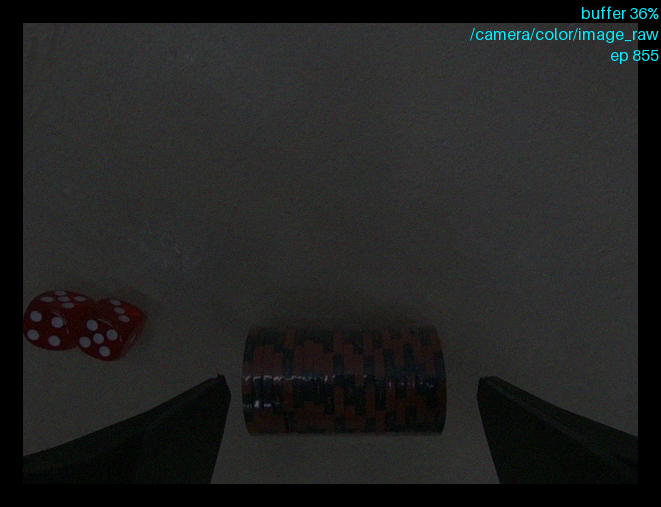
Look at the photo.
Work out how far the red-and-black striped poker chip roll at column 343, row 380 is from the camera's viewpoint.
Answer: 5.7in
